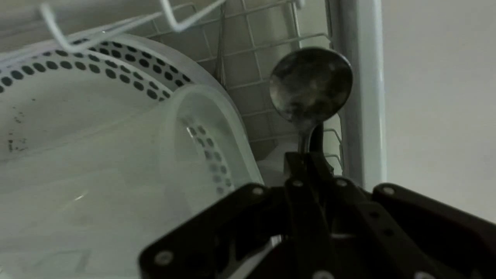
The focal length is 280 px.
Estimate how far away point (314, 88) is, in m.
0.158
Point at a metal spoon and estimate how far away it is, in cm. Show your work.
Pixel: (312, 74)
Edge pixels: (284, 118), (335, 52)
Span in pixels = sqrt((335 - 284)^2 + (118 - 52)^2) = 83 px
Physical span ≈ 4.5 cm
Distance from the camera = focal length * physical span / span in pixels = 280 * 4.5 / 83 = 15.2 cm
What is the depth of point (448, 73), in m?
0.290
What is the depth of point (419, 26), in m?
0.272
